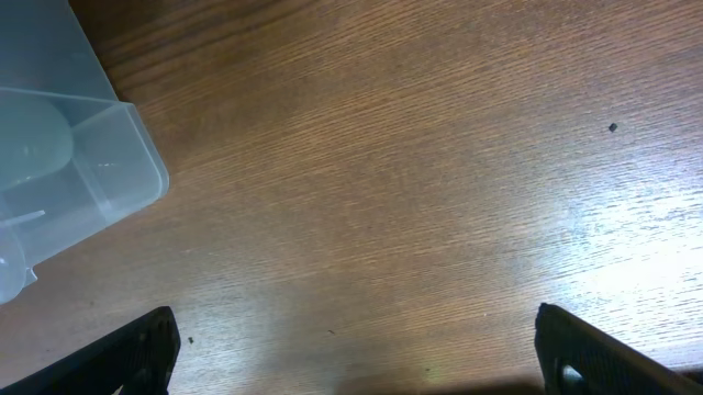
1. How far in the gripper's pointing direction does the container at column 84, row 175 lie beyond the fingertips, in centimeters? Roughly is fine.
20 centimeters.
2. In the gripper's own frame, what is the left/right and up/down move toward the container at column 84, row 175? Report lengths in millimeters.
Left: 220 millimeters; down: 34 millimeters.
